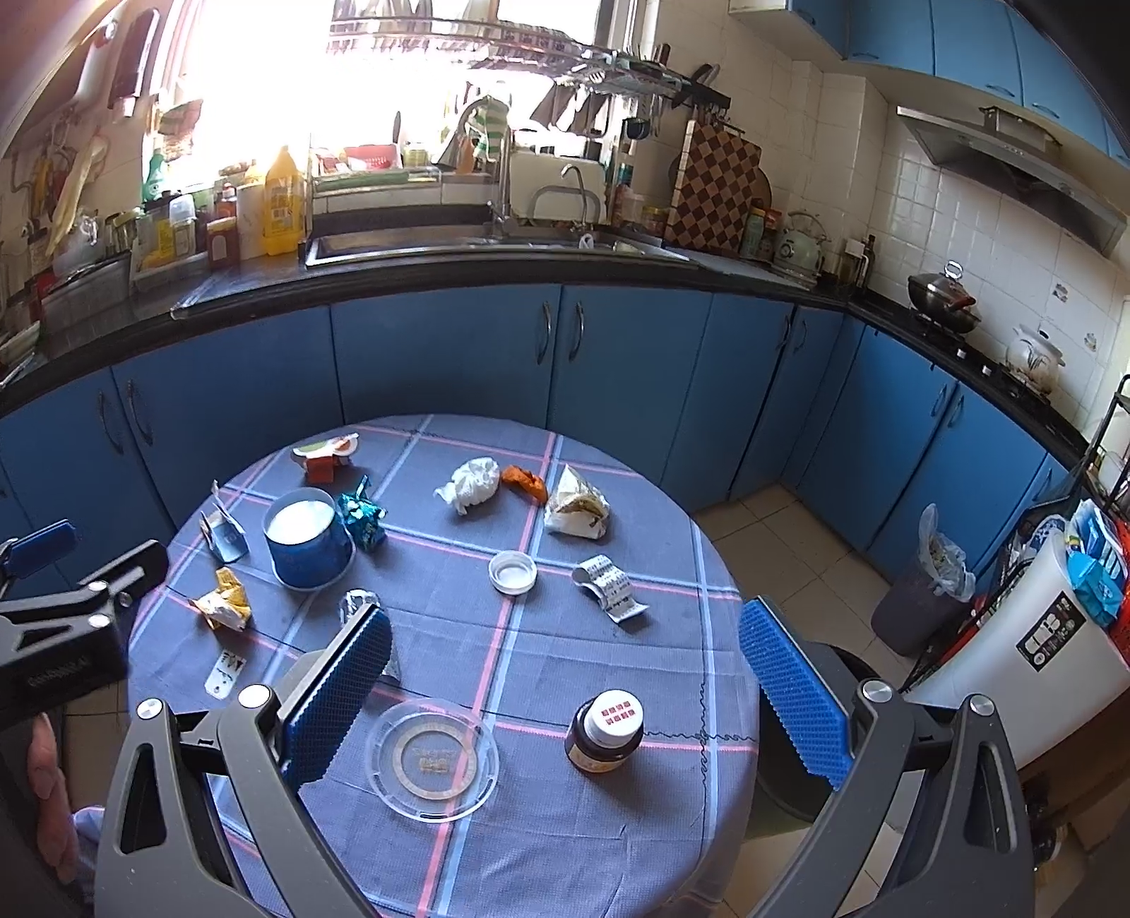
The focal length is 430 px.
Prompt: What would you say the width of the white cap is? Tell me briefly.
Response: Close to 4.2cm.

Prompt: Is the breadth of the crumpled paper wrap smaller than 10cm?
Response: Yes

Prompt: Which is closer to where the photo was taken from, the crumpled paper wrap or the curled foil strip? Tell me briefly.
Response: The curled foil strip.

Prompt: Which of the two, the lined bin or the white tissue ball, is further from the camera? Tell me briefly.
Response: The lined bin, by depth.

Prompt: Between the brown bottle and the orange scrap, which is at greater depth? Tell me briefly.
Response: The orange scrap is further.

